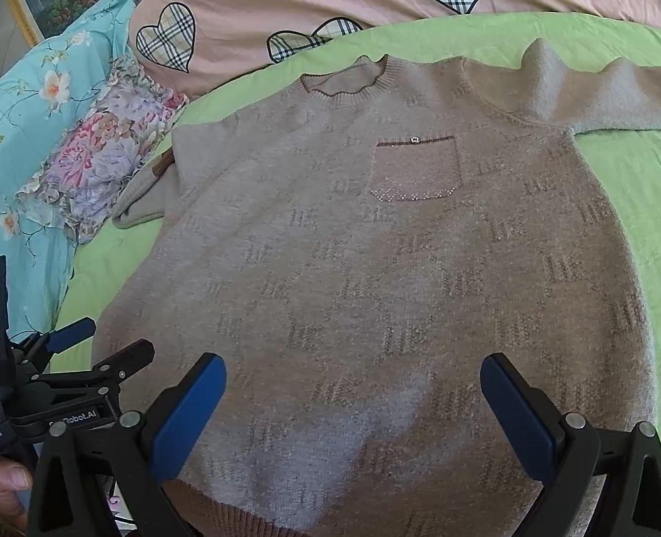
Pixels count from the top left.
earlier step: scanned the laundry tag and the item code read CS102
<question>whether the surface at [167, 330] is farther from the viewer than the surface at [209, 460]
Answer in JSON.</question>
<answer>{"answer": true}</answer>
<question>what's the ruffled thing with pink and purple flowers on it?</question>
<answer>a frilly floral pillow</answer>
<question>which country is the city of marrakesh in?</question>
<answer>marrakesh is in morocco.</answer>
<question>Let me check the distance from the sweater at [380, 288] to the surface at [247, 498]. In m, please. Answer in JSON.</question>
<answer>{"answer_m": 0.168}</answer>
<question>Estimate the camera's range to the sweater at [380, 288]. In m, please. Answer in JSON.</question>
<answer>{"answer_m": 0.201}</answer>
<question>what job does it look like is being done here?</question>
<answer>it looks like a garment laid out on a bed is about to be folded with grippers.</answer>
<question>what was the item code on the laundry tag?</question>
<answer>cs102</answer>
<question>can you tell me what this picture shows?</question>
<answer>a brownish knit sweater with a small chest pocket is spread out on a green bed cover, with black and blue gripper jaws in front and patterned bedding behind.</answer>
